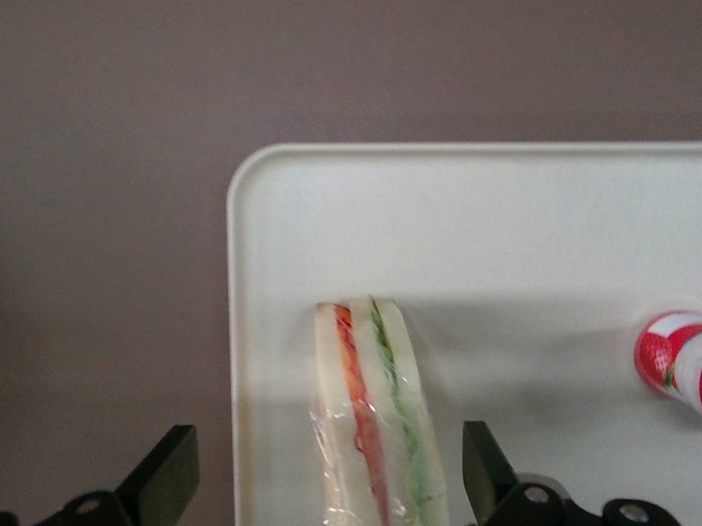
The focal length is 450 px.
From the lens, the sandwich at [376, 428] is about 19 cm away.
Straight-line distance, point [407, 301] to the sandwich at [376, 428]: 9 cm.
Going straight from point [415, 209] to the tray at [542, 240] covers 7 cm.
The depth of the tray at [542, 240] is 25 cm.
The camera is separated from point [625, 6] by 24 cm.
